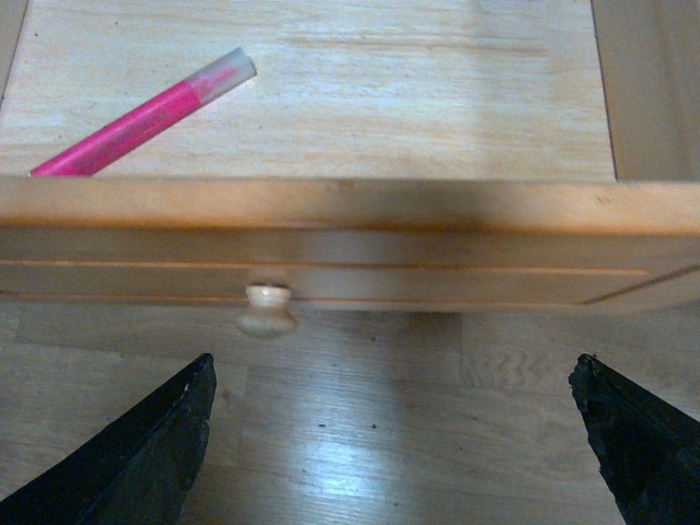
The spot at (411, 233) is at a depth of 11 cm.
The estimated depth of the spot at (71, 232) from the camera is 12 cm.
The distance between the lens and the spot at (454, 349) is 49 cm.
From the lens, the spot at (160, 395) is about 8 cm away.
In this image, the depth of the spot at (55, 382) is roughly 50 cm.
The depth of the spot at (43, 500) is 6 cm.
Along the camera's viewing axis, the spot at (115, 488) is 7 cm out.
